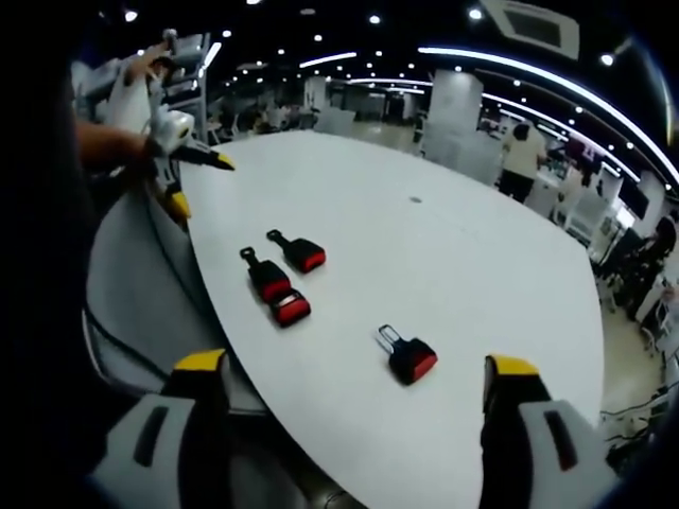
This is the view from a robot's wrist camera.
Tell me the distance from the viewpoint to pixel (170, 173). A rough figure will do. 27 cm
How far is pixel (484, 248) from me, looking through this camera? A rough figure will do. 48 cm
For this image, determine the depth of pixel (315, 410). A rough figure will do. 21 cm
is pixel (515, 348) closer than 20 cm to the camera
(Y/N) N
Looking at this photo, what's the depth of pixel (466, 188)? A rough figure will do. 82 cm
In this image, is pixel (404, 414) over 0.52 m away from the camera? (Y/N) N
